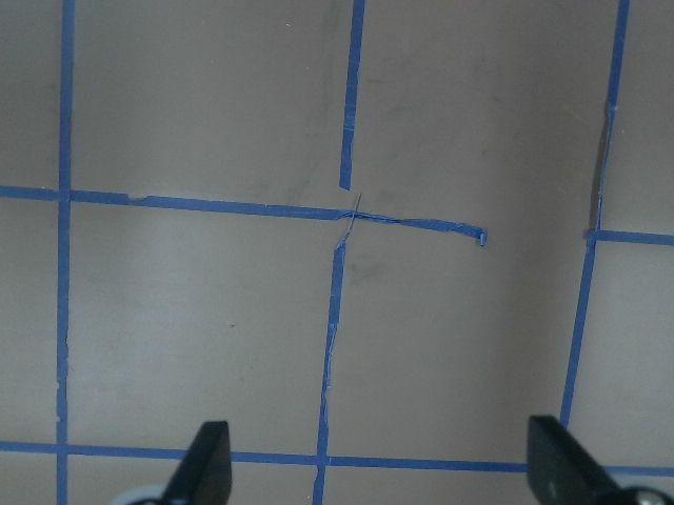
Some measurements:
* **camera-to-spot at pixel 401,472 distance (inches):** 18.9
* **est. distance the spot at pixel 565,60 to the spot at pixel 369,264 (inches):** 9.9
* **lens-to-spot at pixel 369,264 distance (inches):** 17.7
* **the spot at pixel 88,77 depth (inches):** 16.3
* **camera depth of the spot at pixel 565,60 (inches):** 17.1
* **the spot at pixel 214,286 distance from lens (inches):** 17.5
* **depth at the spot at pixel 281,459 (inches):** 18.6
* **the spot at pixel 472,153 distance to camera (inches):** 17.4
